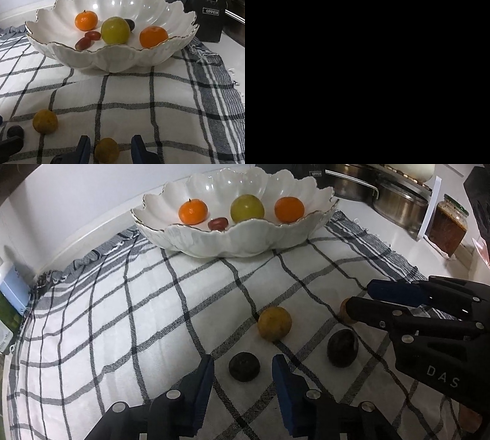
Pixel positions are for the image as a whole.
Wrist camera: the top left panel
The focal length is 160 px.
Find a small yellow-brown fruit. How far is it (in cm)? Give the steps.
Pixel: (107, 150)
Opposite edges: (94, 148), (119, 152)
Apparent size = sqrt((119 - 94)^2 + (152 - 148)^2) = 25 px
True size ≈ 2.2 cm
Distance = focal length * true size / apparent size = 160 * 2.2 / 25 = 14.1 cm
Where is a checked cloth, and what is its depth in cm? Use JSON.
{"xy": [134, 99], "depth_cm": 18.4}
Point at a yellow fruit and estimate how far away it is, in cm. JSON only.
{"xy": [45, 121], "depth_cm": 14.9}
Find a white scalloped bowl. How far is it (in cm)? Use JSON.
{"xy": [121, 58], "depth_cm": 15.7}
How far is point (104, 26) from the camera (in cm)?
23.4
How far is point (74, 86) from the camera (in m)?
0.204
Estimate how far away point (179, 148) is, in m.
0.140
